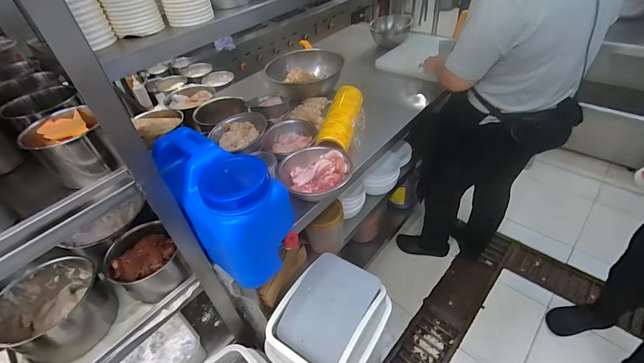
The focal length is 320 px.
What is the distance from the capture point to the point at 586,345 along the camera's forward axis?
1293 mm

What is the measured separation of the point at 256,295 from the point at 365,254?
833mm

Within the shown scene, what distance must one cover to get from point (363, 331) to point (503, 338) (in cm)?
92.6

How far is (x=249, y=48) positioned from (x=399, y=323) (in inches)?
75.21

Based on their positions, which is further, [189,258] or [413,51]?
[413,51]

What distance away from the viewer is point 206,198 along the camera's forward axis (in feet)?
1.814

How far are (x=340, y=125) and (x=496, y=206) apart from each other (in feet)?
3.079

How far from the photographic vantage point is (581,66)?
0.892 meters

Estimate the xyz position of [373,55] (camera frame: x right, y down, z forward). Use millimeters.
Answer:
(263, -643, 1651)

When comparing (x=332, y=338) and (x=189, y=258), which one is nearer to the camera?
(x=189, y=258)

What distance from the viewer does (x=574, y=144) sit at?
2.063 m

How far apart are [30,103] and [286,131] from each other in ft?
1.997

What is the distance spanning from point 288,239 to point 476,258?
52.45 inches

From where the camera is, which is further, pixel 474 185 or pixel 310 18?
pixel 310 18

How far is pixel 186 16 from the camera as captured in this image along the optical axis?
2.231 ft

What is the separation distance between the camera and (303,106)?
3.816 ft

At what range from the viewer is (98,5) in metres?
0.596

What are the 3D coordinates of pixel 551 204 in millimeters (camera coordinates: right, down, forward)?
(1369, 134, 1923)

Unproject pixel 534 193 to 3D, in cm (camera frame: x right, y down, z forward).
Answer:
(130.5, 7.5, 197.9)

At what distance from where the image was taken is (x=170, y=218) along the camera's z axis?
0.599 meters

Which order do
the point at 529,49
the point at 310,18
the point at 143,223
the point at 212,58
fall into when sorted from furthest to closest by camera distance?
the point at 310,18, the point at 212,58, the point at 529,49, the point at 143,223

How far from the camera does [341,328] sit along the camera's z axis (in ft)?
2.801

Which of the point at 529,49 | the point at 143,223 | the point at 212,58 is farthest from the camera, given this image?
the point at 212,58
